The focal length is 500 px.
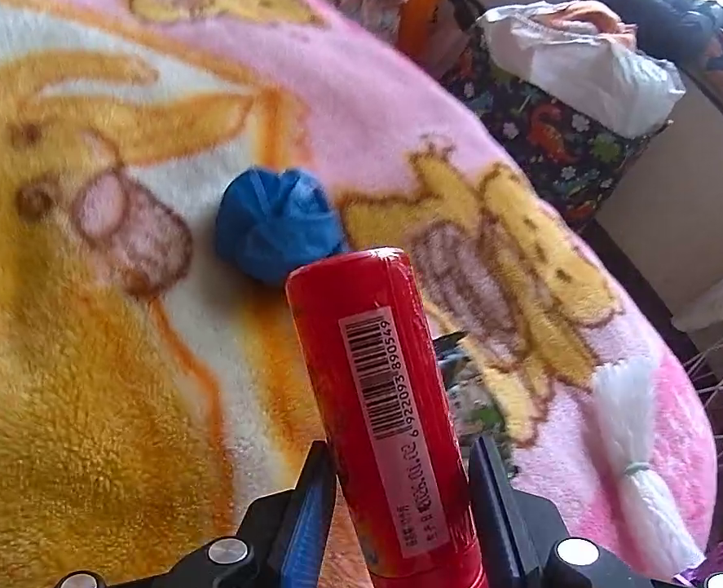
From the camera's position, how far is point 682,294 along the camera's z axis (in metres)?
1.291

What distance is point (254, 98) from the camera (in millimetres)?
301

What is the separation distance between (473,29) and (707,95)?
687 mm

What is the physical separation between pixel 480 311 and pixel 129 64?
267mm

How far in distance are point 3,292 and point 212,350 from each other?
0.086 m

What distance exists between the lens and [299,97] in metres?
0.323

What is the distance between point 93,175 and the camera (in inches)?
7.99

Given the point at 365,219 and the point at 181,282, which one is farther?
the point at 365,219

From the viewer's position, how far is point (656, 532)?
0.668 ft

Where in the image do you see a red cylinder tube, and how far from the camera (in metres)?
(381, 424), 0.104 metres

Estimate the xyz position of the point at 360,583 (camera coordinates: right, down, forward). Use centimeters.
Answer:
(-0.2, 9.8, 15.0)

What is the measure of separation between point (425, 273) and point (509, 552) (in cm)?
20.5

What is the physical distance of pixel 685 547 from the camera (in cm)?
19.4

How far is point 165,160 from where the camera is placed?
232 millimetres

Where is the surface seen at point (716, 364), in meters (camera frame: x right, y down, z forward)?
(0.968, 0.172, 1.112)

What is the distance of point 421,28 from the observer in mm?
1397

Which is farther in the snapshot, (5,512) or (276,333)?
(276,333)

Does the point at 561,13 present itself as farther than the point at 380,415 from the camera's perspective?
Yes
